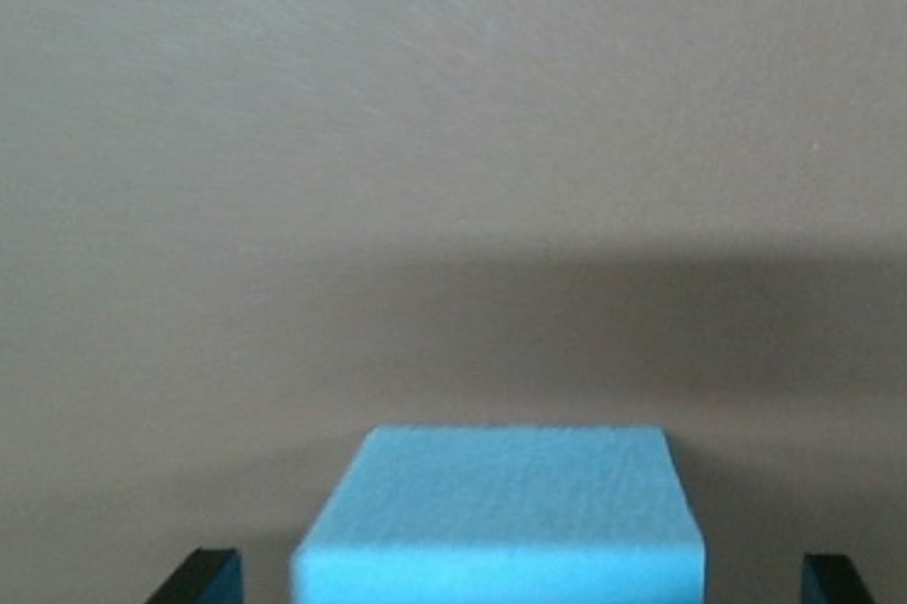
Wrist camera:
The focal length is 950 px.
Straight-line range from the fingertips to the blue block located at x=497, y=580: 1 in.
